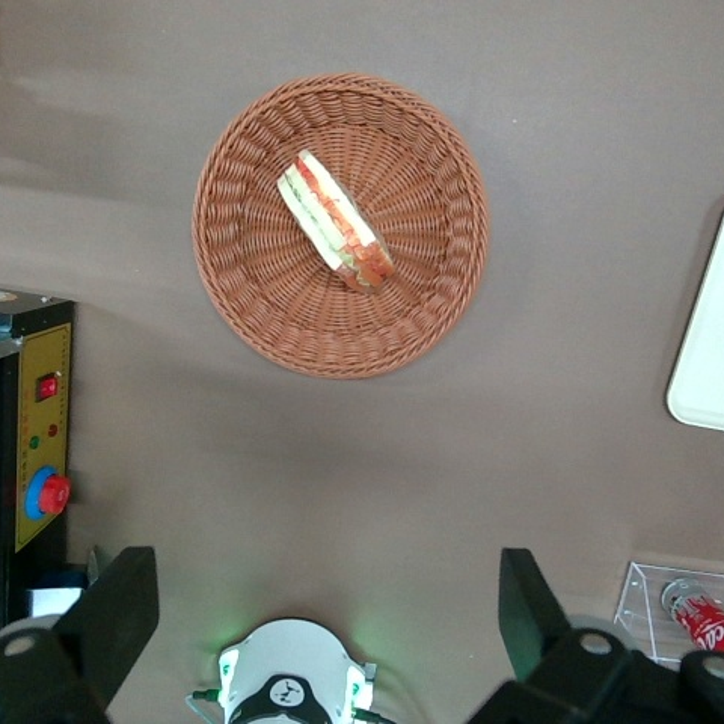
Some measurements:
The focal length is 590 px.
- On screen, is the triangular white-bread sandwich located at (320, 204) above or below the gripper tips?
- Above.
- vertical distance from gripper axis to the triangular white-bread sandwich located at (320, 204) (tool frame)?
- 5.5 inches up.
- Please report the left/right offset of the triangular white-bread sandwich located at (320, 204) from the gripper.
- 1.5 inches left.
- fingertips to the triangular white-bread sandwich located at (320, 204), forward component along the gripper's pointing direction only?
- 15.9 inches.
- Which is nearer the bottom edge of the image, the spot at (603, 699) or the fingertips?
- The spot at (603, 699).
